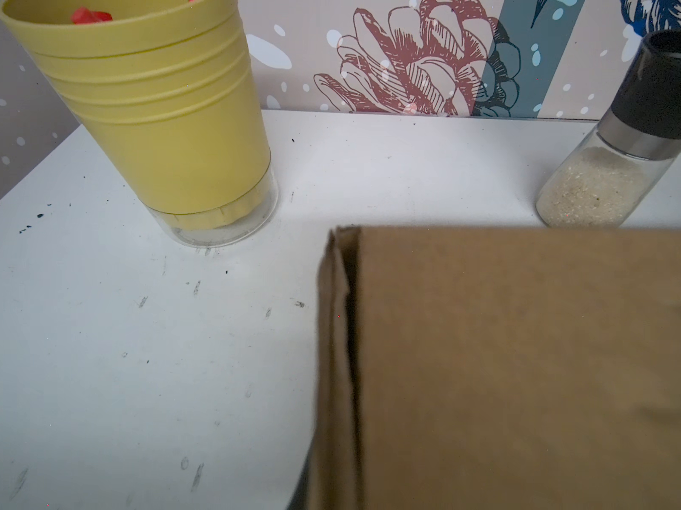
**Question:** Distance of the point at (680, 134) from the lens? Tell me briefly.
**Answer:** The z-distance from the camera to the point at (680, 134) is 17.2 centimeters.

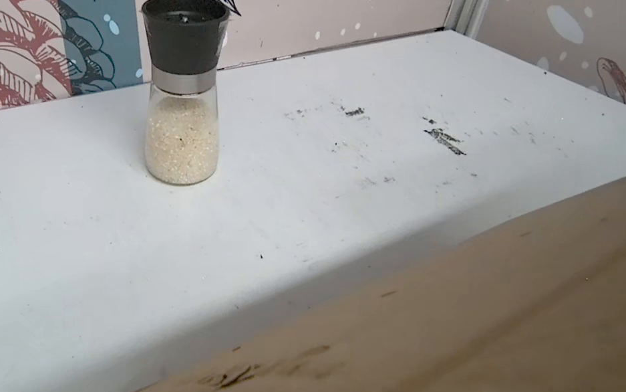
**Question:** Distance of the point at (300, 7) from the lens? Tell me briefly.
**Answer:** The z-distance from the camera to the point at (300, 7) is 63.0 centimeters.

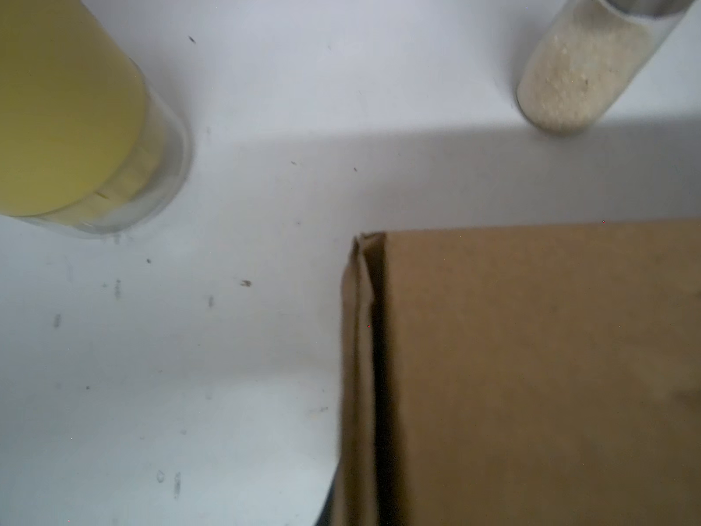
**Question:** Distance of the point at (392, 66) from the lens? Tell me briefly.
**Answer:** The z-distance from the camera to the point at (392, 66) is 22.7 centimeters.

